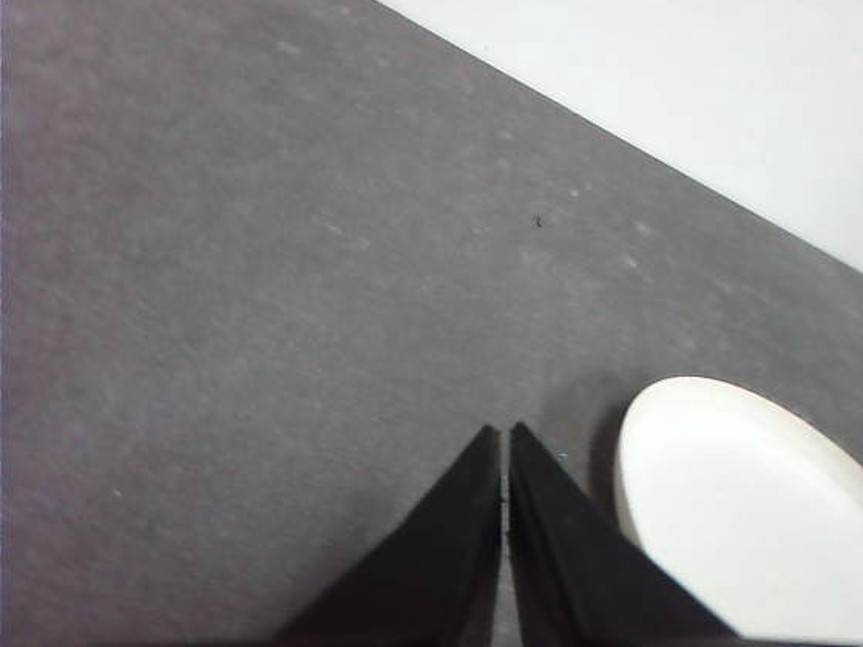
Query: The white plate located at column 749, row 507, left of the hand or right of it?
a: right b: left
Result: a
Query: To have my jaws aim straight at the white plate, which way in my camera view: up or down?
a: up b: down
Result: b
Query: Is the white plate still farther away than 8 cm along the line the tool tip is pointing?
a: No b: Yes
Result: b
